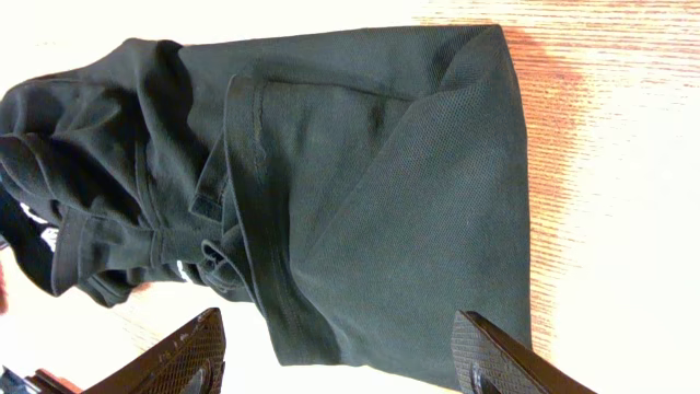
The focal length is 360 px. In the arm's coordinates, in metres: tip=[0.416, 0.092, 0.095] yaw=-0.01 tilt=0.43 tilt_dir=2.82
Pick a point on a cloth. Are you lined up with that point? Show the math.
Cloth: pixel (290, 169)
Where the gripper would land: (411, 231)
Offset right in the picture ≈ -0.064 m
Offset up in the picture ≈ 0.021 m
Picture right, in the arm's axes = (cos(yaw), sin(yaw)) = (cos(-0.01), sin(-0.01)) = (1.000, -0.010)
Picture up, in the arm's axes = (-sin(yaw), cos(yaw)) = (0.010, 1.000)
Move = offset right × picture right + offset up × picture up = -0.064 × (1.000, -0.010) + 0.021 × (0.010, 1.000) = (-0.064, 0.022) m
Goal = tip + move = (0.416, 0.092) + (-0.064, 0.022) = (0.352, 0.114) m
Distance to move = √((-0.064)² + 0.022²) = 0.068 m
Lined up (within 0.02 m)? 0.068 ≥ 0.02, so no
